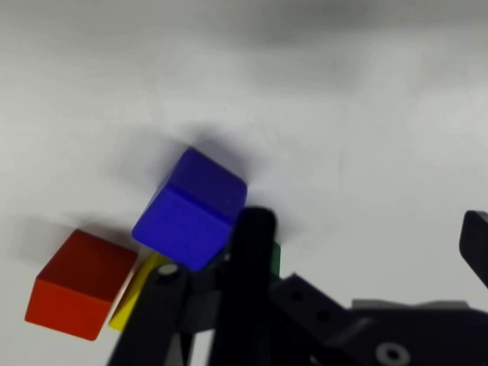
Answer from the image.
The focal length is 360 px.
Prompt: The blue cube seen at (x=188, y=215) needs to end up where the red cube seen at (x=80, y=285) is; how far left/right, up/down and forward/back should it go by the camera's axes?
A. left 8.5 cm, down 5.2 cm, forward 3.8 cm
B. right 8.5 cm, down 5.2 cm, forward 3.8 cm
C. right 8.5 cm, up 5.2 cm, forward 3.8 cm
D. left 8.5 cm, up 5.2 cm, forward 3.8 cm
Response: A

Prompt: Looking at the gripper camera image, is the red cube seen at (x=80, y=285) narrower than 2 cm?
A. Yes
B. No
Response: B

